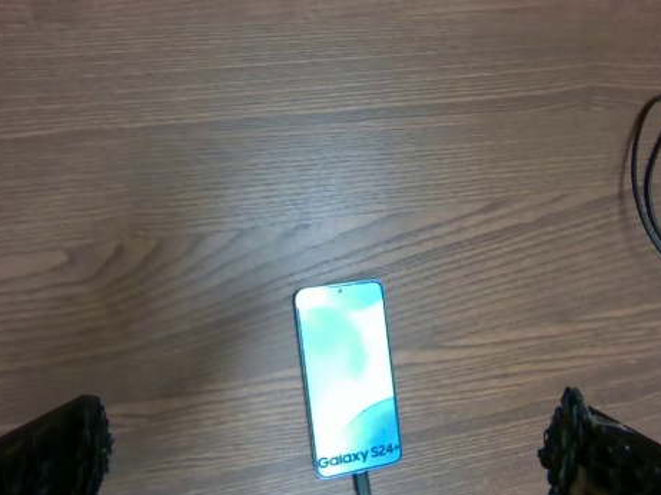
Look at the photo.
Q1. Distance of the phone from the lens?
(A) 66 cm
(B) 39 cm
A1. (B)

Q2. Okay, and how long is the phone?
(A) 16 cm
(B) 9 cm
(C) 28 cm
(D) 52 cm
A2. (A)

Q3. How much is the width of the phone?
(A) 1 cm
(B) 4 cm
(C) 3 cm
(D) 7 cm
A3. (D)

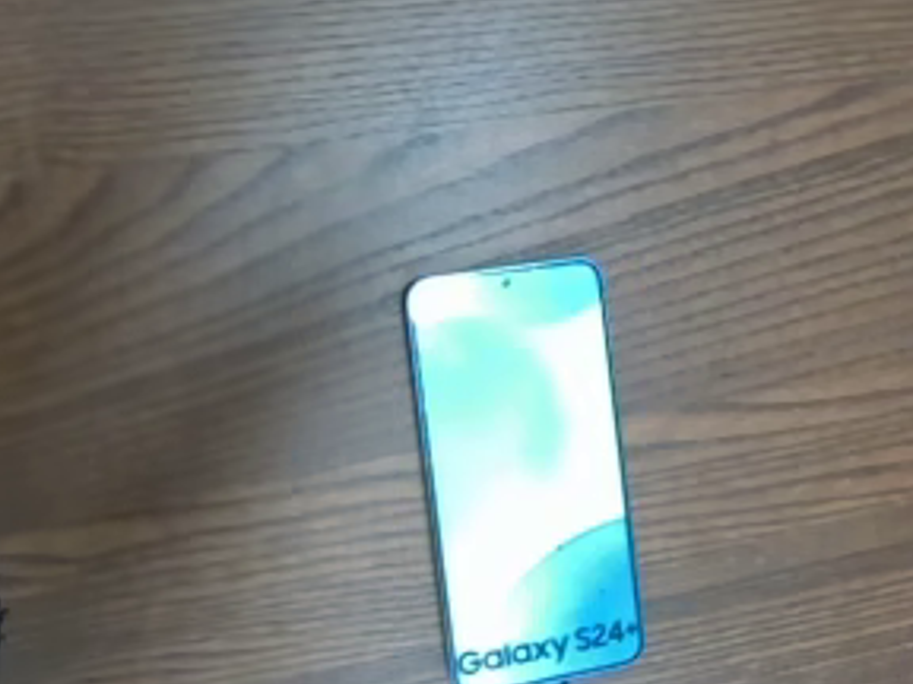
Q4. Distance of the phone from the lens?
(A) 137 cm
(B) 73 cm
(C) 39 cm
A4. (C)

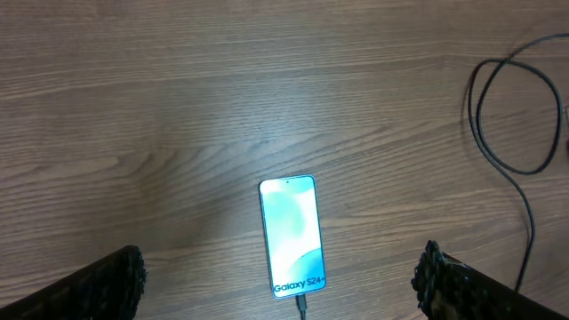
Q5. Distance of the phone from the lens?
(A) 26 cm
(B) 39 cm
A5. (B)

